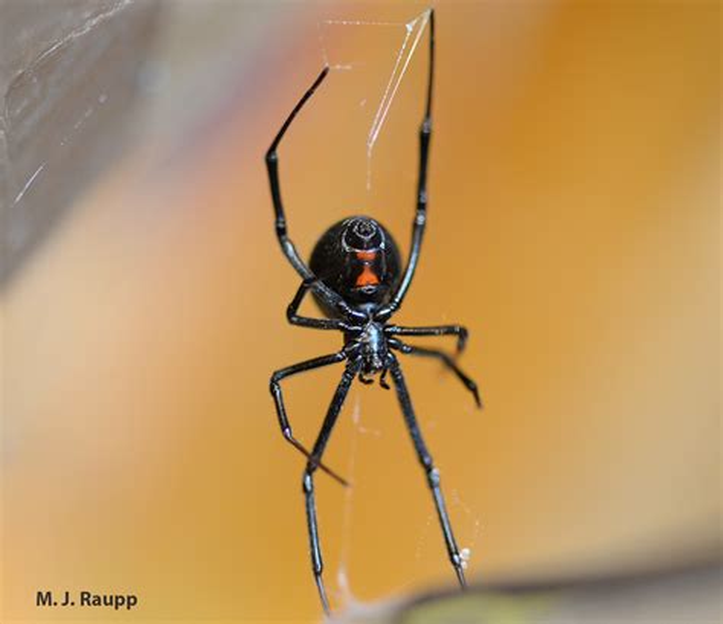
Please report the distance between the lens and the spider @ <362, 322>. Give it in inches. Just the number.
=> 3.4
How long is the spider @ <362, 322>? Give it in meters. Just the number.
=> 0.038
